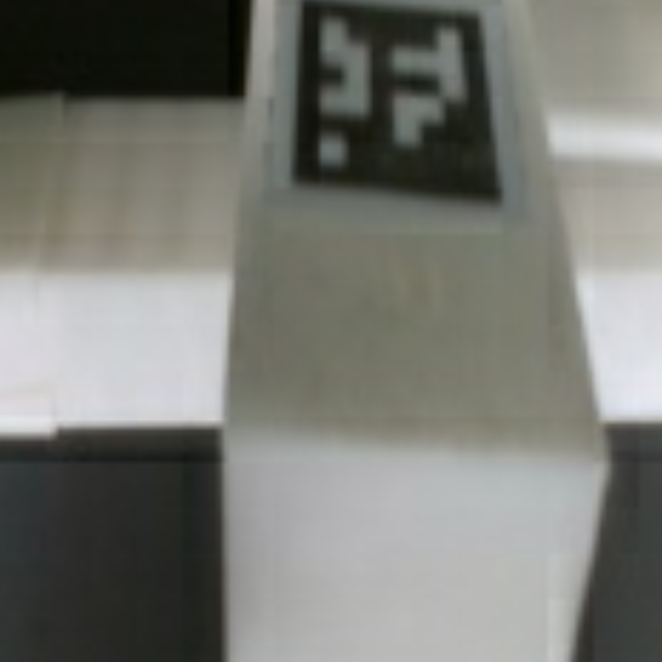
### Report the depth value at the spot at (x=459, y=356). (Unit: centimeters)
around 7.4 centimeters

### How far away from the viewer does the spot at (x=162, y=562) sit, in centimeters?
around 22.4 centimeters

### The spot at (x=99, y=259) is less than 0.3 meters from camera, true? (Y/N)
Y

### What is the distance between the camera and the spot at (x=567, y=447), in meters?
around 0.071 meters

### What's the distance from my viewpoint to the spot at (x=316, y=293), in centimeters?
around 7.7 centimeters

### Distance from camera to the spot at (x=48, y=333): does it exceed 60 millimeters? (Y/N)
Y

